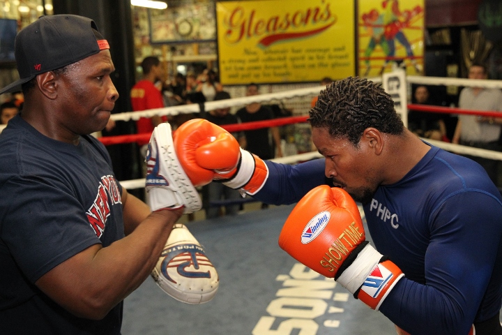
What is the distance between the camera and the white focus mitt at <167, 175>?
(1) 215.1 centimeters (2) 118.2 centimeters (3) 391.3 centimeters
1
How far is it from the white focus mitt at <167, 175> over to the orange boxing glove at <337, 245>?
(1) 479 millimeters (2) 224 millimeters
1
